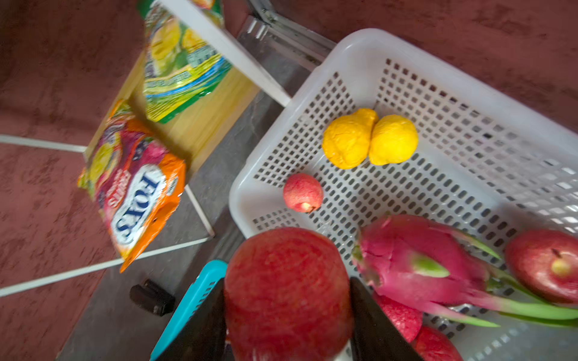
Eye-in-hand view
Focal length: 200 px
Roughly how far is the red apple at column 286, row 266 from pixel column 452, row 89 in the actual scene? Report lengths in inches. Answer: 8.3
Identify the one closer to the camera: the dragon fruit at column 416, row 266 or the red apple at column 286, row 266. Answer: red apple
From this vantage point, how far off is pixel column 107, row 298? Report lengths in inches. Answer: 21.7
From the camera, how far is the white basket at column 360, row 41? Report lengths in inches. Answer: 8.5
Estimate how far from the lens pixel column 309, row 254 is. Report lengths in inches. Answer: 3.3
